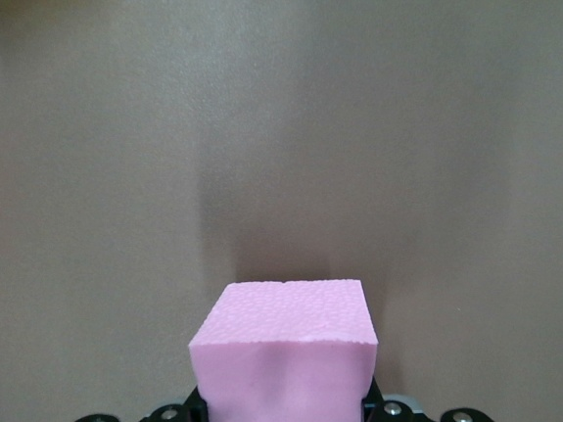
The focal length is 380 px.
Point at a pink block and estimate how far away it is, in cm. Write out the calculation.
Position in the image: (284, 351)
Opposite edges: (196, 375), (372, 375)
Size in the image = 372 - 196 = 176 px
Physical size ≈ 5.7 cm
Distance = focal length * physical size / size in the image = 380 * 5.7 / 176 = 12.3 cm
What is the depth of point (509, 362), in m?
0.197
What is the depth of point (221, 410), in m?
0.124
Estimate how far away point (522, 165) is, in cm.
18.1
